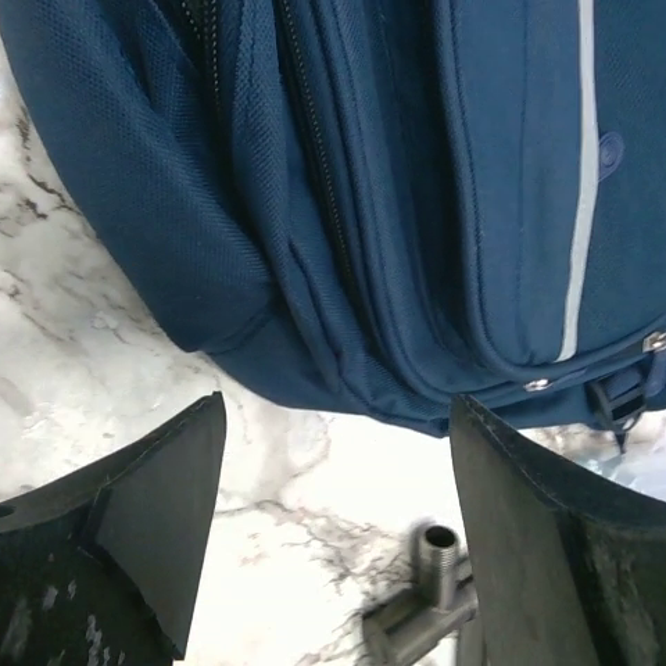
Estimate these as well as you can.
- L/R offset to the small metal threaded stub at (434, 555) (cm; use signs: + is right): +4.5
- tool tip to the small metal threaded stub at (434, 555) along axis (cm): 1.1
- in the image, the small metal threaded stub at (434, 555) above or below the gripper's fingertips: below
